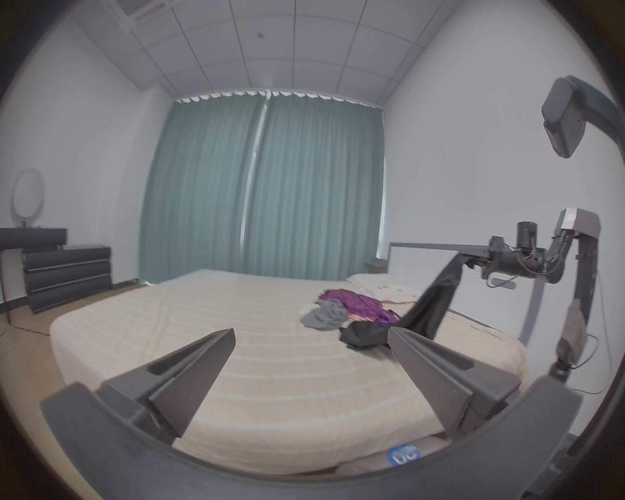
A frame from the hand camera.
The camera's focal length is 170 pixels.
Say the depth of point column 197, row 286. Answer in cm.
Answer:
Somewhere near 103.0 cm.
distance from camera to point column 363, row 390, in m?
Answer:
Close to 0.358 m.
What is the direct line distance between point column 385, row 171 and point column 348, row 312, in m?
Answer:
Looks like 1.938 m.
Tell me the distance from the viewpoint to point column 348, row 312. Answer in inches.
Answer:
About 32.9 in.
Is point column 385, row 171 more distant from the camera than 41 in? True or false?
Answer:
True.
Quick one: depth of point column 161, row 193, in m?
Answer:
That's 1.741 m.
